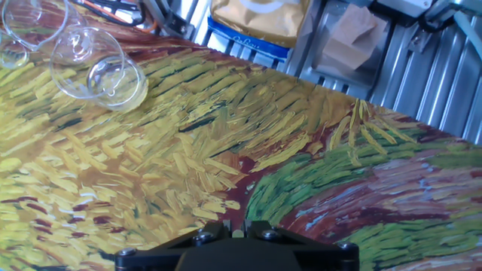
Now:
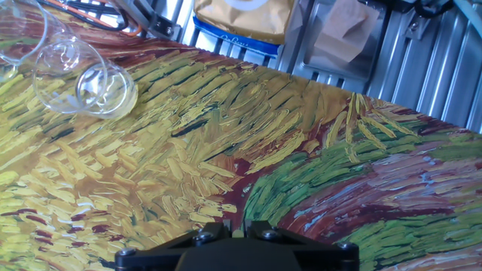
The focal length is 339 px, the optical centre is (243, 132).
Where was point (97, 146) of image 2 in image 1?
[104, 137]
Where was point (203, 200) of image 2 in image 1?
[207, 196]
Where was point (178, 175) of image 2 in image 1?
[183, 170]
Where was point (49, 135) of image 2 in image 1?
[55, 124]
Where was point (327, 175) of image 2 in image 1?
[329, 177]
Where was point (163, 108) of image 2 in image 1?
[171, 104]
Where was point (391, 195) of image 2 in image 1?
[390, 198]
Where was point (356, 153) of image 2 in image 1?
[358, 156]
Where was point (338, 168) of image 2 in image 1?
[340, 171]
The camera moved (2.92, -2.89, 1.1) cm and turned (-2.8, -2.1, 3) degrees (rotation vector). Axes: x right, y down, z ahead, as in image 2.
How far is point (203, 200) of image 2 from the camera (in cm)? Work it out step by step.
In image 1: (207, 196)
Lens distortion: small
Without the rotation = (207, 196) rotated by (2.8, 2.1, -3) degrees = (223, 180)
Disparity in x = 223 − 203 = 20 px
Pixels from centre = 223 − 243 = -20 px
Depth = (focal length × move right − pixels from centre × move ahead) / disparity = (339 × 2.92 − (-20) × 1.1) / 20 = (989.88 − (-22)) / 20 = 1011.88 / 20 = 50.6 cm
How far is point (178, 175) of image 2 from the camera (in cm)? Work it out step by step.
In image 1: (183, 170)
Lens distortion: small
Without the rotation = (183, 170) rotated by (2.8, 2.1, -3) degrees = (198, 156)
Disparity in x = 198 − 178 = 20 px
Pixels from centre = 198 − 243 = -45 px
Depth = (focal length × move right − pixels from centre × move ahead) / disparity = (339 × 2.92 − (-45) × 1.1) / 20 = (989.88 − (-49.5)) / 20 = 1039.38 / 20 = 52.0 cm
